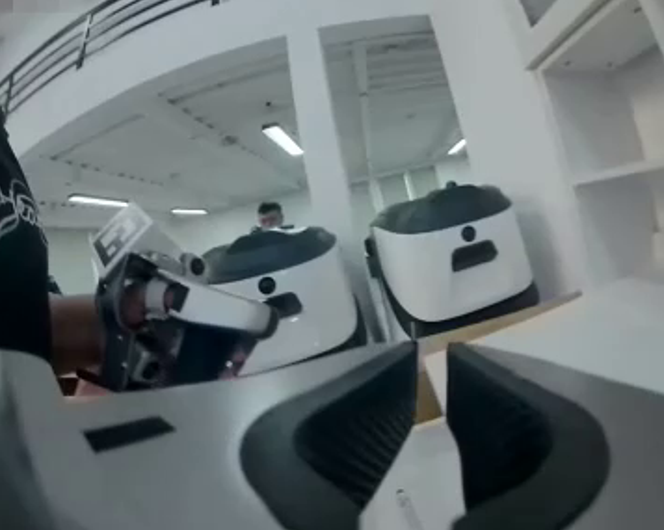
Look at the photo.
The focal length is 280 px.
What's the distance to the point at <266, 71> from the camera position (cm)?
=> Depth: 215.1 centimetres.
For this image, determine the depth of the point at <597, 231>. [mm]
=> 379 millimetres.
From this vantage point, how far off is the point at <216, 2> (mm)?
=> Depth: 1688 millimetres.
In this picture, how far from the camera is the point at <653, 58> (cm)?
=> I'd estimate 20.4 centimetres.
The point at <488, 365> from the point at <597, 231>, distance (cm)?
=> Looks like 54.8 centimetres.
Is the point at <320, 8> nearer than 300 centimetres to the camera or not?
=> yep
